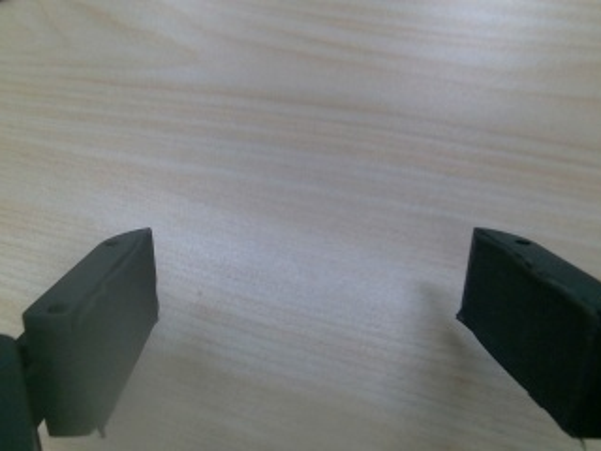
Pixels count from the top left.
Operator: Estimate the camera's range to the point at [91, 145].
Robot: 14.1 cm.
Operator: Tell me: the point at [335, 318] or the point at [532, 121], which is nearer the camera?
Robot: The point at [335, 318].
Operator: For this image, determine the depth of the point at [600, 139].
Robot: 14.2 cm.
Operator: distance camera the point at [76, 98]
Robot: 14.9 cm.
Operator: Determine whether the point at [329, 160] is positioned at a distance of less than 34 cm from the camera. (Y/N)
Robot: Y.
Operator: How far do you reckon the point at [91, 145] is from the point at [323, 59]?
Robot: 9.2 cm.
